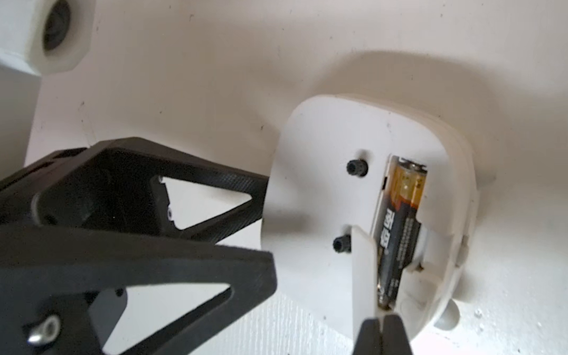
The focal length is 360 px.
Distance from camera: which is greater, the black battery at [401, 221] or the point at [330, 301]? Answer in JSON. Answer: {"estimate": "point at [330, 301]"}
Relative to the camera, is the point at [357, 179] farther off than the point at [177, 44]? Answer in JSON. Answer: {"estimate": false}
Along the viewing direction, how far away is the point at [506, 81], in cm? Answer in JSON. Answer: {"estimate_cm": 12.9}
What is the depth value of the point at [463, 122], in cm? Answer in JSON. Answer: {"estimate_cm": 14.2}
What's the range from the camera to the point at [221, 73], in cm? Answer in JSON. Answer: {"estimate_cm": 24.2}
Is the point at [366, 203] more than 6.7 cm from where the picture was taken? Answer in JSON. Answer: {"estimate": true}
Distance from the point at [221, 73] to the point at [330, 301], in cm? Answer in JSON. Answer: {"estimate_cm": 15.4}
